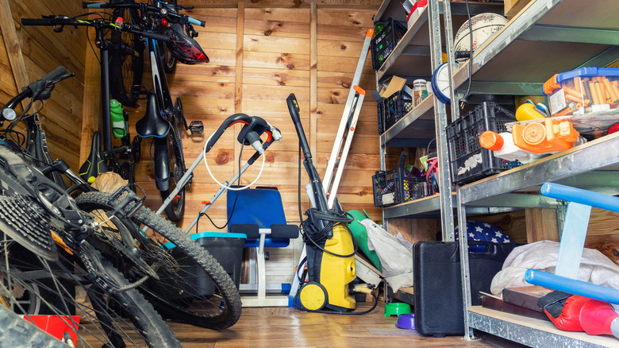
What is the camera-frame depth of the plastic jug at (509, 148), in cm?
124.0
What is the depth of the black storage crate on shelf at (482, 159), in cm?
149.1
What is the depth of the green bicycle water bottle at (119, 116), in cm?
257.6
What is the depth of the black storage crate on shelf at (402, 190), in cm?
243.8
